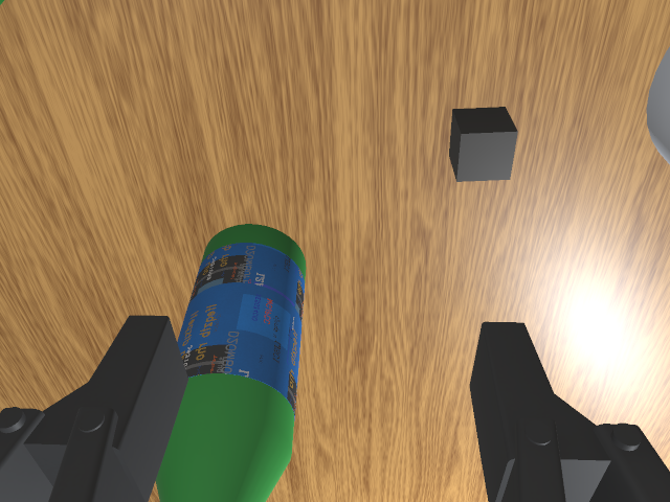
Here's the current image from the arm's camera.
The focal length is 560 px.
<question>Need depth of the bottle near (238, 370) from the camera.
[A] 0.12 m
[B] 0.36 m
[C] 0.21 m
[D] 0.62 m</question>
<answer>[C]</answer>
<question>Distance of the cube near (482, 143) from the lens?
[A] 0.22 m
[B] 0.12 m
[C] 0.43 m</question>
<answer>[A]</answer>
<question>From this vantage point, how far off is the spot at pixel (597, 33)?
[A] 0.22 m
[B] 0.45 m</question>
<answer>[A]</answer>
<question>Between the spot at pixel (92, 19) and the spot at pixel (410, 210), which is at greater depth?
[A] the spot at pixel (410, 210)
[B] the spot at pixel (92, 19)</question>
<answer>[A]</answer>
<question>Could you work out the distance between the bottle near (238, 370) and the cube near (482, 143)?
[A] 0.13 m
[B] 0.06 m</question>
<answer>[A]</answer>
